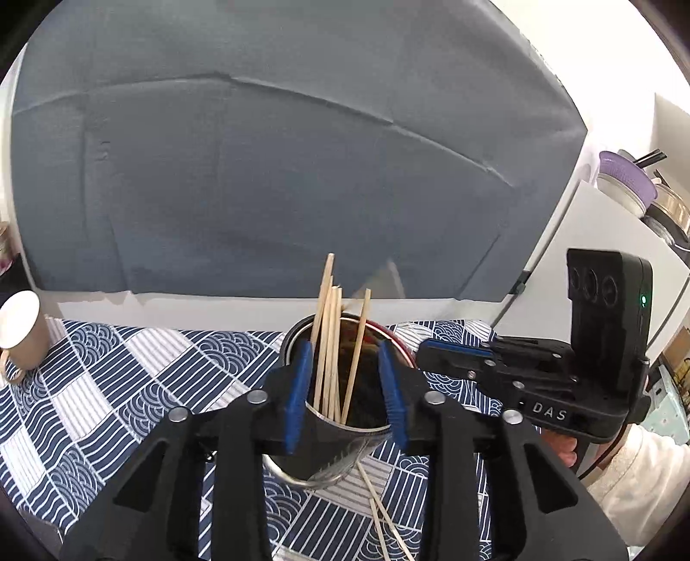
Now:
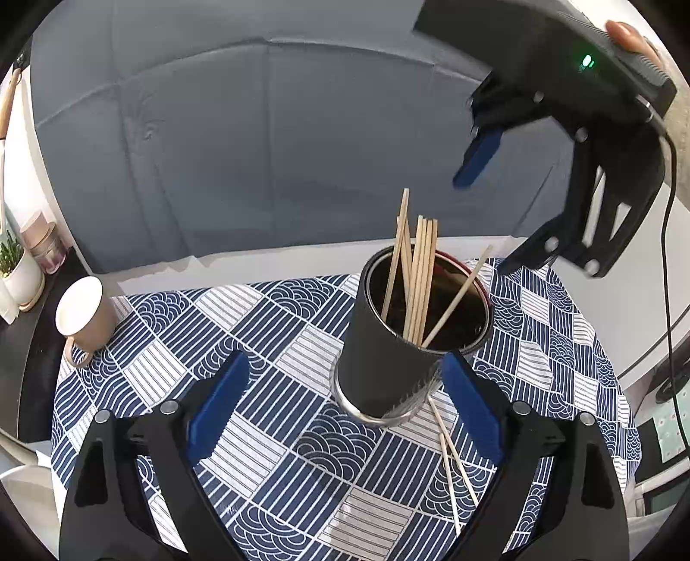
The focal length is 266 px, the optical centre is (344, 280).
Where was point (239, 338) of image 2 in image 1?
[165, 385]
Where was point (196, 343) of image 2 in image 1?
[123, 383]
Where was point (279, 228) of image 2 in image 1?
[215, 276]
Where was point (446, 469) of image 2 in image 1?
[378, 532]
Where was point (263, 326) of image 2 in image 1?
[189, 377]
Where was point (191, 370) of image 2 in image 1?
[116, 411]
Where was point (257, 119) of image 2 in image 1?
[207, 161]
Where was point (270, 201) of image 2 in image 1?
[209, 248]
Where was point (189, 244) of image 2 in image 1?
[128, 277]
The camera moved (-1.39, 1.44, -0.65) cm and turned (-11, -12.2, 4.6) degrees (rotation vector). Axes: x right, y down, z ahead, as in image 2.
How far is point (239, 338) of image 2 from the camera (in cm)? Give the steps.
Same point in image 1: (165, 385)
Lens distortion: too large to triangulate
Depth by eye ≈ 31.3 cm
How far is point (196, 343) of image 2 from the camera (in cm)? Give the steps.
Same point in image 1: (123, 383)
Lens distortion: too large to triangulate
Depth by eye ≈ 29.6 cm
